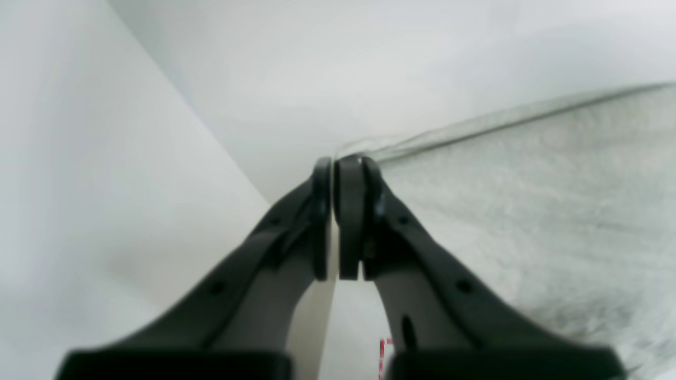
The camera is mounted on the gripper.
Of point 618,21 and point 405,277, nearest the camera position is point 405,277.
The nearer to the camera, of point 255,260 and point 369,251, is point 255,260.
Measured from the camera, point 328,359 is 67.6 cm away.
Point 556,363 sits 4.0 cm from the camera.
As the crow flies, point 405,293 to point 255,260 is 4.1 cm.
